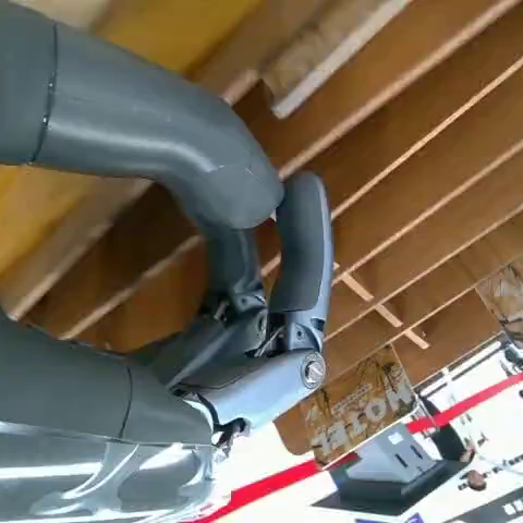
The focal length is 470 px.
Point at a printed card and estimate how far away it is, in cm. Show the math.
Position in the image: (351, 406)
Opposite edges: (308, 437), (405, 373)
Apparent size = √((405 − 308)² + (437 − 373)²) = 116 px
Physical size ≈ 5.6 cm
Depth = focal length × physical size ÷ apparent size = 470 × 5.6 ÷ 116 = 22.7 cm
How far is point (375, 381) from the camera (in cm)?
21.6
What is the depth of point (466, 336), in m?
0.229
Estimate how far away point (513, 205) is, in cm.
18.3
